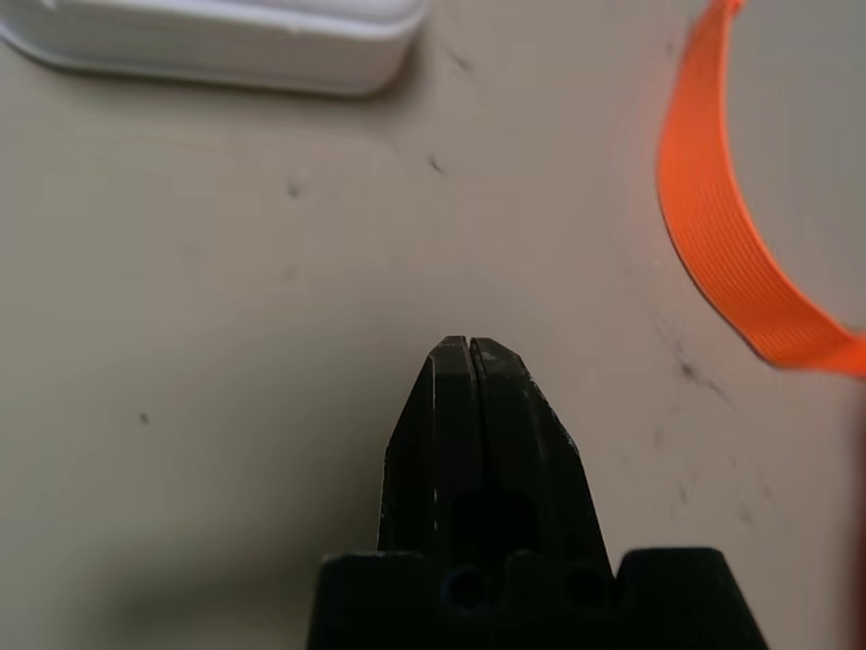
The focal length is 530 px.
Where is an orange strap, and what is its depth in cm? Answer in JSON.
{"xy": [716, 205], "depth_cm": 15.3}
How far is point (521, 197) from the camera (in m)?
0.15
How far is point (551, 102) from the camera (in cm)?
15.6
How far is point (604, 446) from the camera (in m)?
0.14
